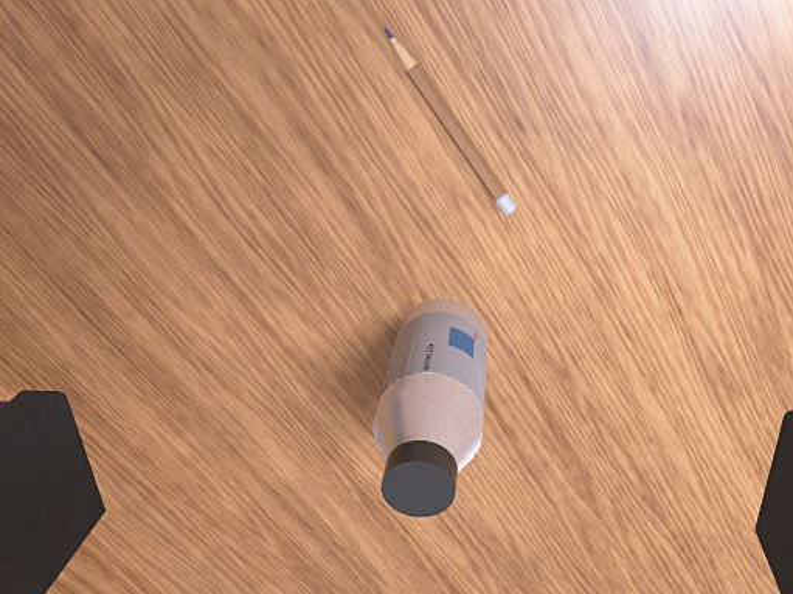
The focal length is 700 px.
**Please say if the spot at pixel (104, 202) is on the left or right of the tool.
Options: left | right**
left

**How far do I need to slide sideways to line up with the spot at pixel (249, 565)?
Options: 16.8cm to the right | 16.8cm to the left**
16.8cm to the left

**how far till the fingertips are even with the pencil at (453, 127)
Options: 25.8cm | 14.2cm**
25.8cm

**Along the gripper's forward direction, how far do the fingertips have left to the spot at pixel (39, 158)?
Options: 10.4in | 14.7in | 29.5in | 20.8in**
10.4in

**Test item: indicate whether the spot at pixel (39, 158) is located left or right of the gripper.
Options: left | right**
left

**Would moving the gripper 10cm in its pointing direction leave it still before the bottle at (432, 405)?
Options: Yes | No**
Yes

